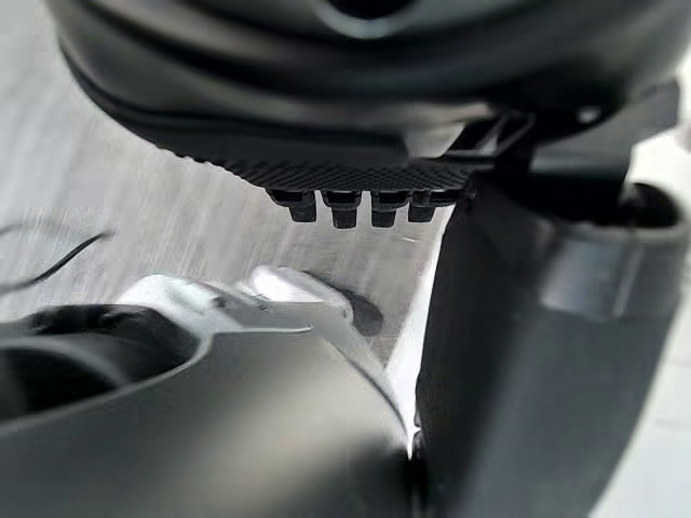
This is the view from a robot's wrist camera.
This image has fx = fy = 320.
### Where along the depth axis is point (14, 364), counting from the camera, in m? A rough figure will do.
It's roughly 0.05 m from the lens.

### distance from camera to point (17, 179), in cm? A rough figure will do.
The depth is 54 cm.

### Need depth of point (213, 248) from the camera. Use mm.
566 mm from the camera.

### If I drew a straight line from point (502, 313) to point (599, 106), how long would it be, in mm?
Roughly 31 mm.

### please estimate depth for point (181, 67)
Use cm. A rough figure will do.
Approximately 4 cm.

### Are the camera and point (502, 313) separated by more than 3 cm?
yes

